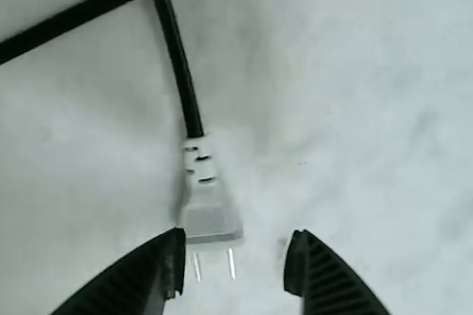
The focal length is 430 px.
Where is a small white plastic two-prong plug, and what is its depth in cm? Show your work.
Position in the image: (210, 221)
Edge pixels: (179, 216), (233, 202)
Size in pixels = sqrt((233 - 179)^2 + (216 - 202)^2) = 56 px
Physical size ≈ 2.0 cm
Depth = focal length * physical size / size in pixels = 430 * 2.0 / 56 = 15.4 cm
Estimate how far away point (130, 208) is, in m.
0.16
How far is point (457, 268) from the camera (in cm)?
16.7
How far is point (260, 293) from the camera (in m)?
0.17
